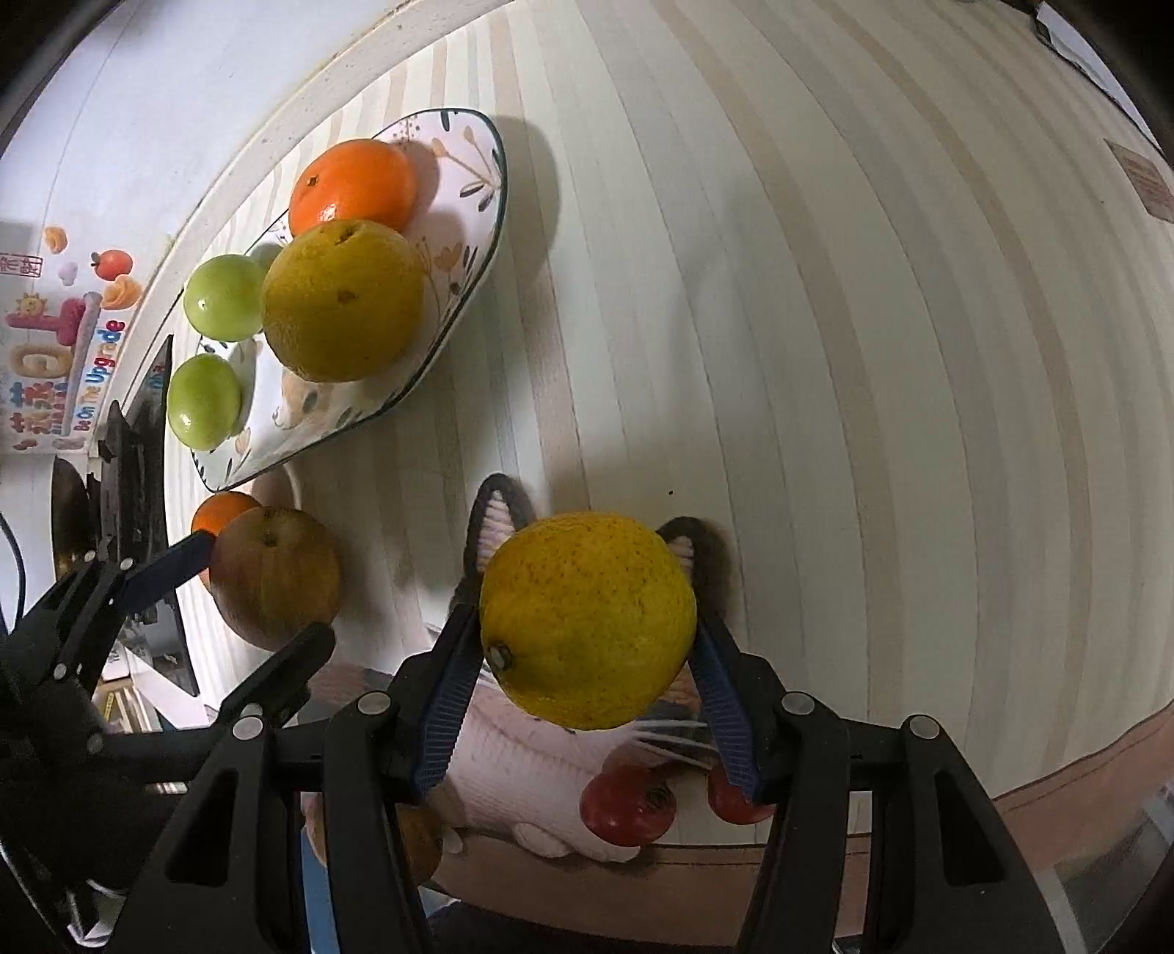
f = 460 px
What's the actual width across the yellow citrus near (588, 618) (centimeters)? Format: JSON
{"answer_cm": 4.9}
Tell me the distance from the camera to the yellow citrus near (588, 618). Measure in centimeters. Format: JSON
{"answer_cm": 8.9}
